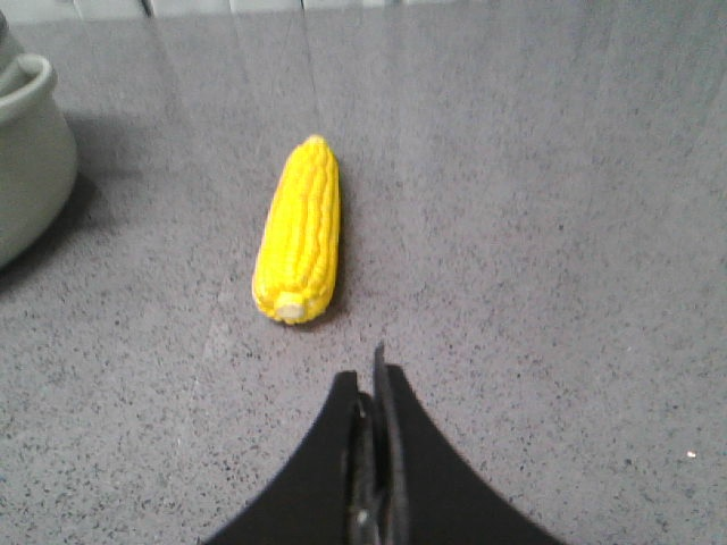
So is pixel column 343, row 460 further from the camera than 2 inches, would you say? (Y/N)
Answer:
Y.
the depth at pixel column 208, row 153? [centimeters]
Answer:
49.2 centimeters.
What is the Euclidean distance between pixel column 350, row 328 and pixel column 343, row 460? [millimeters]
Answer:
272 millimeters.
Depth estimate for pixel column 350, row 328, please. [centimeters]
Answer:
35.1 centimeters.
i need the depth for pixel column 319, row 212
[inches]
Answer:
14.4 inches.
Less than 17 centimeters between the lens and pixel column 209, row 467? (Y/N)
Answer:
N.
